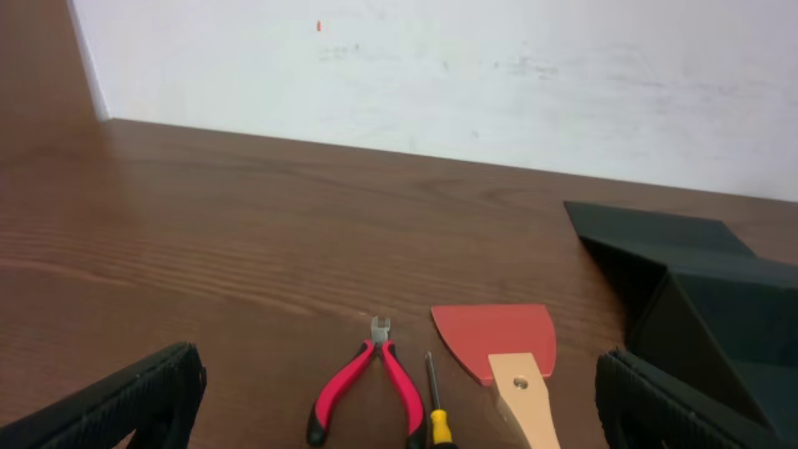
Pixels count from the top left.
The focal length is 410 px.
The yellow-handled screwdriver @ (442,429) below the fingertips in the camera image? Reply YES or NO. YES
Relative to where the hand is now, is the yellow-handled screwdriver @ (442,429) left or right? right
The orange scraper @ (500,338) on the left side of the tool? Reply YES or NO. NO
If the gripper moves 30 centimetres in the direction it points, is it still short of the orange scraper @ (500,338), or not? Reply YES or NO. NO
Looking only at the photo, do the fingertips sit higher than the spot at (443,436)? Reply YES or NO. YES
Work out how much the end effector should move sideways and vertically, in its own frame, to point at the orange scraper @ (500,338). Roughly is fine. 0.07 metres right and 0.14 metres down
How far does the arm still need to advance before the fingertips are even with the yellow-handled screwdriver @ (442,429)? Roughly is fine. about 0.09 metres
